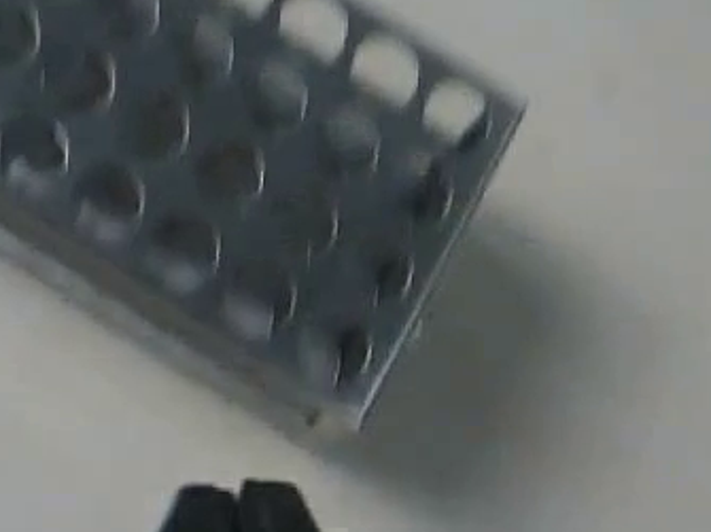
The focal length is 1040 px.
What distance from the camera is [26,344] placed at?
373 mm

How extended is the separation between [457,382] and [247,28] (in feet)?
0.533

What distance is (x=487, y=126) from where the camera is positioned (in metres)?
0.342

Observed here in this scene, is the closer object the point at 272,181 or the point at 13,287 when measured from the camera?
the point at 272,181

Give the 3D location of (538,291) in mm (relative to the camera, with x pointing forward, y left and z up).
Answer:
(430, -73, -10)

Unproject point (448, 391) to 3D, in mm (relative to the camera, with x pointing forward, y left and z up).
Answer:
(410, -36, -48)

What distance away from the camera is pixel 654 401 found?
42.9 centimetres

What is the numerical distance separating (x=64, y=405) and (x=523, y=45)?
0.243 m

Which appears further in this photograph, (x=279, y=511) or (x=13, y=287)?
(x=13, y=287)

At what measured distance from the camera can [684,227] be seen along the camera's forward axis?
452 mm

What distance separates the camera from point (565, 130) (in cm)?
45.1

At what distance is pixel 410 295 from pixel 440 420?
0.098 m

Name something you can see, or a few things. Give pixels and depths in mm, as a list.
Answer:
- rack [202,240]: 313 mm

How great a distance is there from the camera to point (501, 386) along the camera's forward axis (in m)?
0.416

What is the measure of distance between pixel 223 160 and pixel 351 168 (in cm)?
4.0

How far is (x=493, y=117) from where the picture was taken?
342 mm

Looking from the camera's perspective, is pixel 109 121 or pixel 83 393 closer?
pixel 109 121

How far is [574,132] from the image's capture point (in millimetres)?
452
